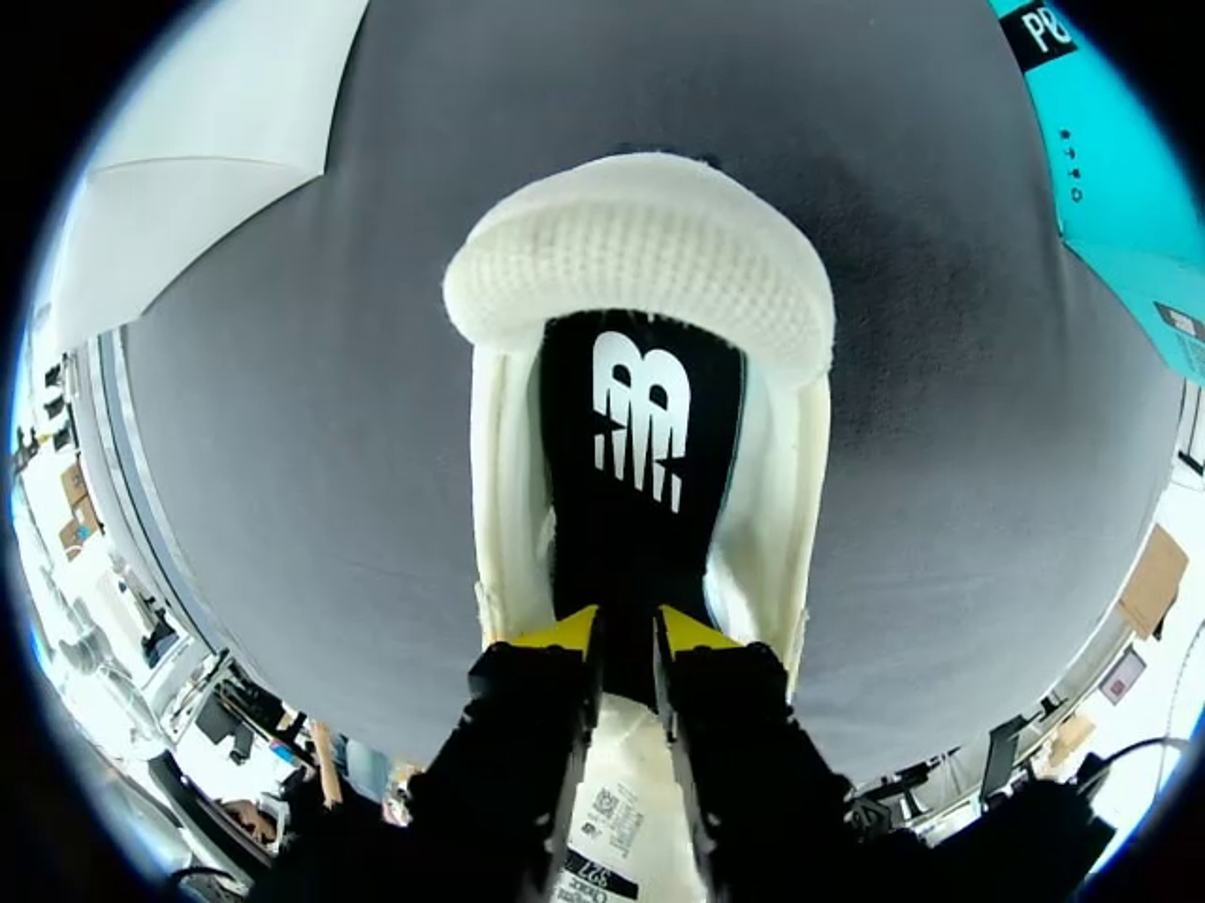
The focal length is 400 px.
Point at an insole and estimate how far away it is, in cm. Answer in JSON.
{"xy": [642, 394], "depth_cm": 11.2}
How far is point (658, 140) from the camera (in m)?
0.109
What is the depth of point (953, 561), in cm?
18.3
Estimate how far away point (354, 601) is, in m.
0.223
